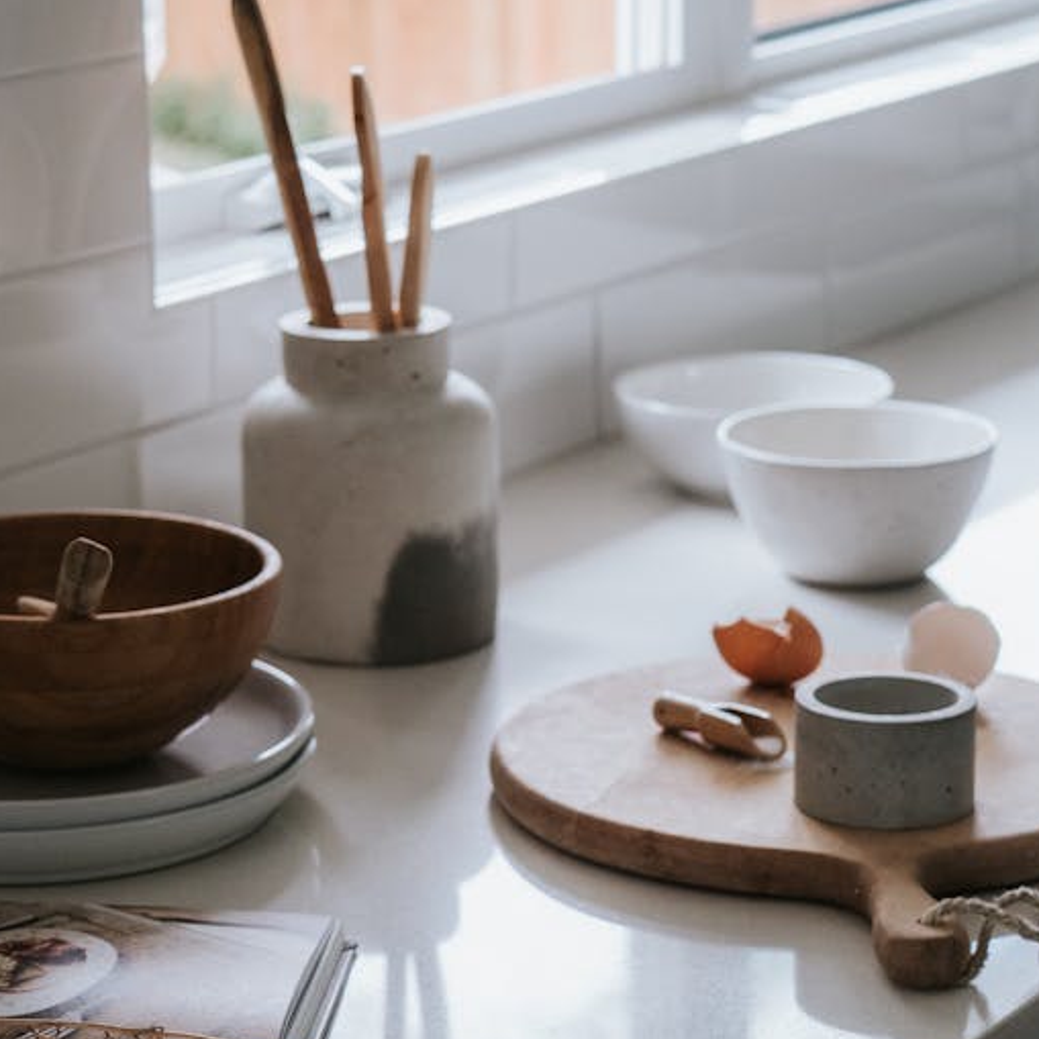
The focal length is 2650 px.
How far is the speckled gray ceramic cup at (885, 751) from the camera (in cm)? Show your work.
Edges: (793, 751), (976, 751)
Actual span: about 8.9 cm
Apparent span = 976 - 793 = 183 px
Depth = focal length * actual span / apparent span = 2650 * 8.9 / 183 = 128.9 cm
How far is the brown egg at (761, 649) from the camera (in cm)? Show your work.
Edges: (715, 647), (823, 647)
Actual span: about 6.1 cm
Apparent span = 823 - 715 = 108 px
Depth = focal length * actual span / apparent span = 2650 * 6.1 / 108 = 149.7 cm
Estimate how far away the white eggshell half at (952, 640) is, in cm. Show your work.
Edges: (907, 629), (998, 657)
Actual span: about 5.3 cm
Apparent span = sqrt((998 - 907)^2 + (657 - 629)^2) = 95 px
Depth = focal length * actual span / apparent span = 2650 * 5.3 / 95 = 147.8 cm
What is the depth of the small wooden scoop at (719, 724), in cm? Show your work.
Edges: (652, 717), (786, 739)
Actual span: about 7.3 cm
Apparent span = sqrt((786 - 652)^2 + (739 - 717)^2) = 136 px
Depth = focal length * actual span / apparent span = 2650 * 7.3 / 136 = 142.2 cm
